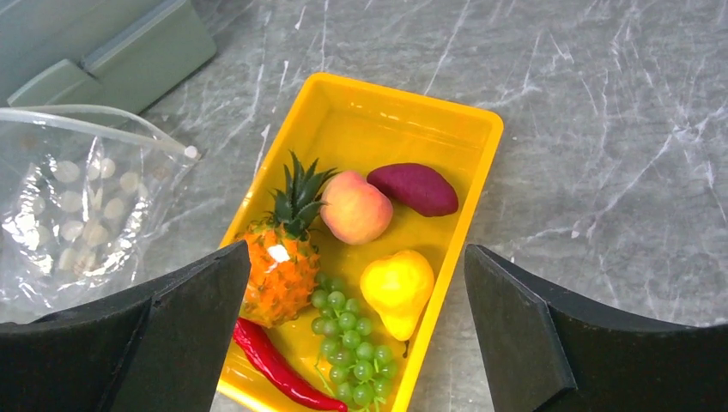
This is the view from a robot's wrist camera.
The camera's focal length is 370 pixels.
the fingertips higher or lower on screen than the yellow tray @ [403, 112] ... lower
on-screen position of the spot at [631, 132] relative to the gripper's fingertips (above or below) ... above
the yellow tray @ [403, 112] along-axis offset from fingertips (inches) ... 12.0
